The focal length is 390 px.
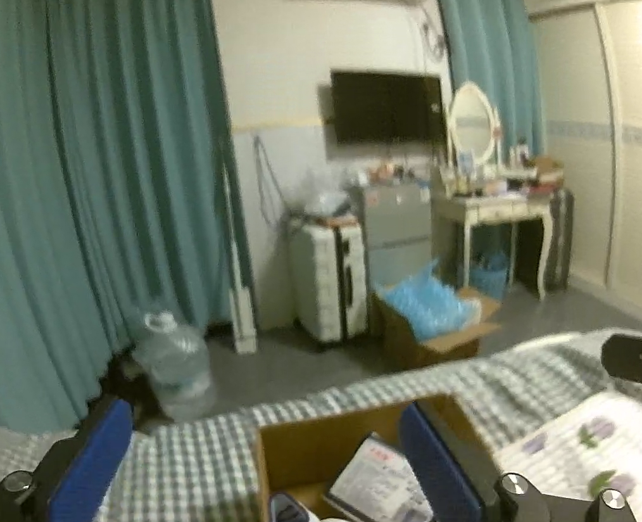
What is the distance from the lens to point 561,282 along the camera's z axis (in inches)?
94.48

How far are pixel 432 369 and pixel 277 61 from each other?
1887 millimetres

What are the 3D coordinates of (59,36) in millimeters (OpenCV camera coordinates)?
(-1328, -1274, 1501)

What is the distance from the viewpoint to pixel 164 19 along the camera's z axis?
5.713 ft

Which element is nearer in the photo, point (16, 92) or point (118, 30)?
point (16, 92)

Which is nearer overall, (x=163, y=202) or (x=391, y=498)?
(x=391, y=498)

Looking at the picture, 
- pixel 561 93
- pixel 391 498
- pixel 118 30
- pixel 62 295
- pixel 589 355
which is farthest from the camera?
pixel 561 93

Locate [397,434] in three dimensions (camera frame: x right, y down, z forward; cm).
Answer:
(9.3, 19.4, 41.0)

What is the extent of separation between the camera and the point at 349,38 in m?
2.015

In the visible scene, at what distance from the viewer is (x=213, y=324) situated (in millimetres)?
2281

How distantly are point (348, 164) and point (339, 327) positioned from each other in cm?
91.0

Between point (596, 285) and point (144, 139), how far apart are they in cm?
302.3

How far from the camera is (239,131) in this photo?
198.9 centimetres

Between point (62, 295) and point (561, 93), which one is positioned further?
point (561, 93)

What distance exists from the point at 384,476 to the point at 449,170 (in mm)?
2199

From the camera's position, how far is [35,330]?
1137 mm

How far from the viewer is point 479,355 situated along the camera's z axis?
1.761 m

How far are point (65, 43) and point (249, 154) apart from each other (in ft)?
4.064

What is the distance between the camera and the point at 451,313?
5.353ft

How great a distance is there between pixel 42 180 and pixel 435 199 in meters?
2.094

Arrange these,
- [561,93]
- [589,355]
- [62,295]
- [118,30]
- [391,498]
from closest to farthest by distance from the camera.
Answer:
[391,498]
[589,355]
[62,295]
[118,30]
[561,93]

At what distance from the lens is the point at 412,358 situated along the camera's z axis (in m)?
1.682

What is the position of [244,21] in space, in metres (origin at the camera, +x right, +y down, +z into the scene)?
(-0.366, -1.337, 1.843)
